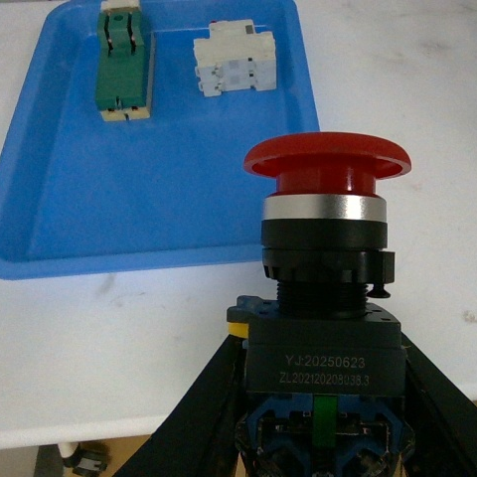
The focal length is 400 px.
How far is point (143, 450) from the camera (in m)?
0.062
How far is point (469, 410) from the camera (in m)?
0.069
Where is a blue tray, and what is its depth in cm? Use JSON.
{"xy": [91, 196], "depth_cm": 33.5}
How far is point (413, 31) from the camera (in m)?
0.447
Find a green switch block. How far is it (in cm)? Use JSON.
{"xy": [124, 69], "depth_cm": 36.4}
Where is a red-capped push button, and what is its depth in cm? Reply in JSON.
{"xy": [310, 163], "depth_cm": 7.9}
